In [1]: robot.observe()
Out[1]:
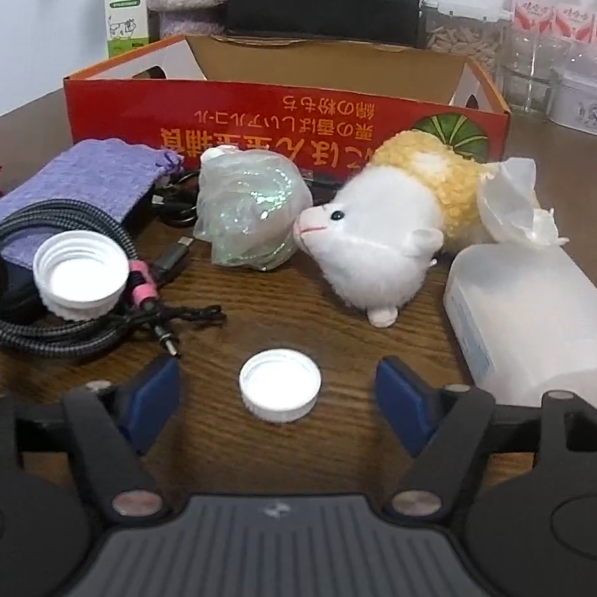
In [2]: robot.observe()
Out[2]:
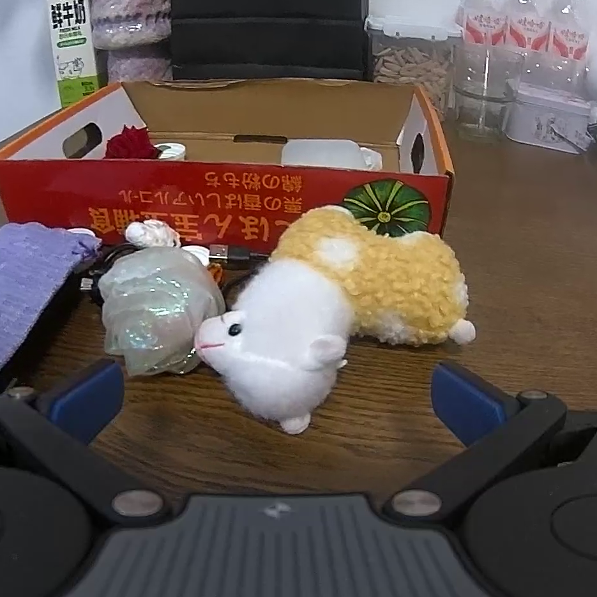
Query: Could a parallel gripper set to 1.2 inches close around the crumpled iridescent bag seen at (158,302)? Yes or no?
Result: No
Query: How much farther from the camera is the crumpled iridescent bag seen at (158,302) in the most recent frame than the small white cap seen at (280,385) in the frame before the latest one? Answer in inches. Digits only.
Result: 1.4
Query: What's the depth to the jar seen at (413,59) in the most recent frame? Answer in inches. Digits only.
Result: 21.0
